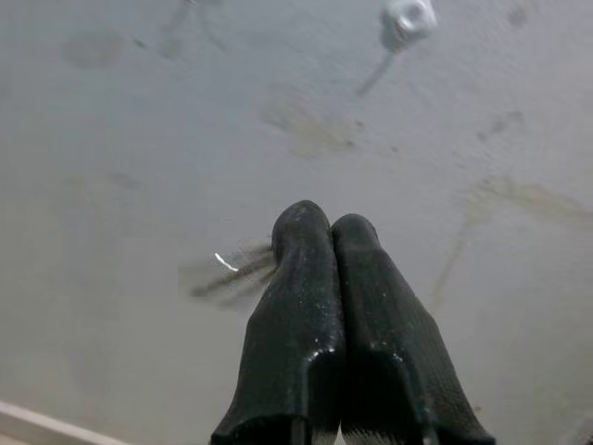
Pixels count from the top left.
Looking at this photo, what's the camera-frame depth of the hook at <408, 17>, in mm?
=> 420 millimetres
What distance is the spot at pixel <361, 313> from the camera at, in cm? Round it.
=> 6 centimetres
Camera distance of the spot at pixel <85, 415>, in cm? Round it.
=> 81 centimetres
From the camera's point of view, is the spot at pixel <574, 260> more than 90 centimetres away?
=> no
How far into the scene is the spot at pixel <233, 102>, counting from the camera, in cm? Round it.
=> 48 centimetres
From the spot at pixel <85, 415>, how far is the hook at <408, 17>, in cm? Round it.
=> 96 centimetres
